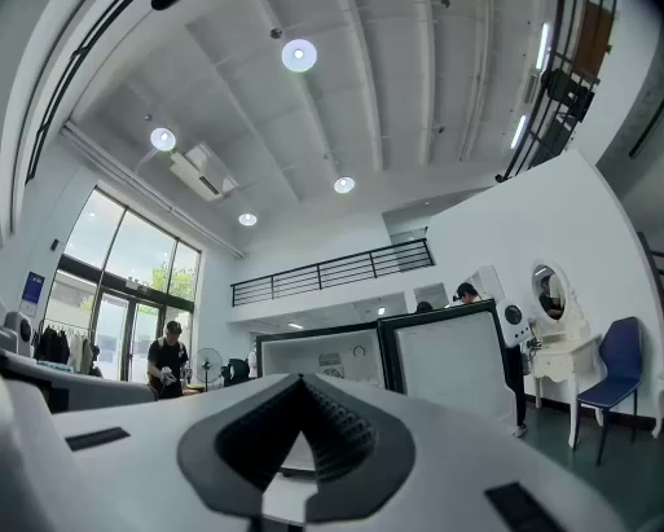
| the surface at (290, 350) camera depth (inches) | 28.3 |
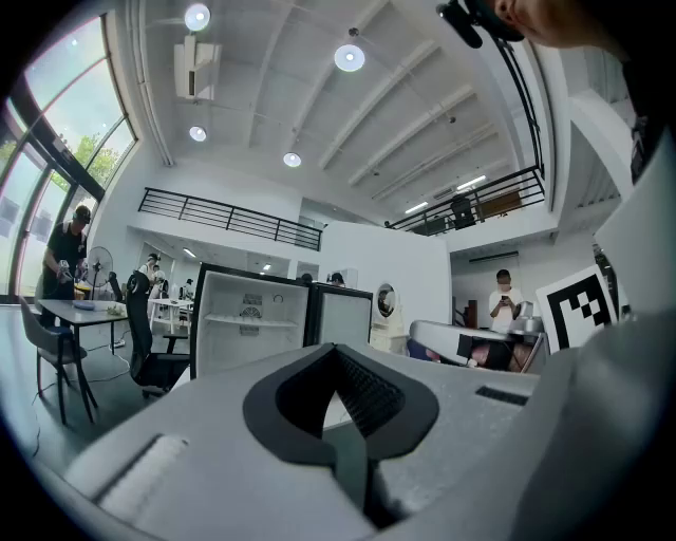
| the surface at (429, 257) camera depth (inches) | 82.4 |
